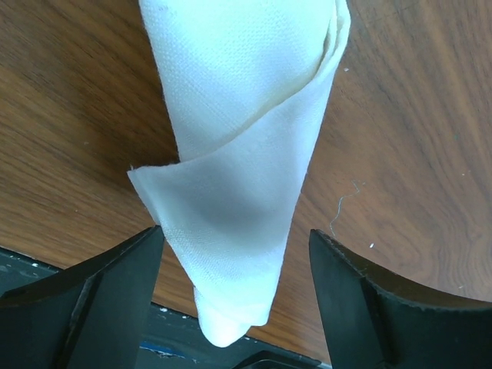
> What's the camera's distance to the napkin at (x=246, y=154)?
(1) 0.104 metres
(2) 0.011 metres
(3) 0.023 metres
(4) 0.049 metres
(1)
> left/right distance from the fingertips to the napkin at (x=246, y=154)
Right: 0.007 metres.
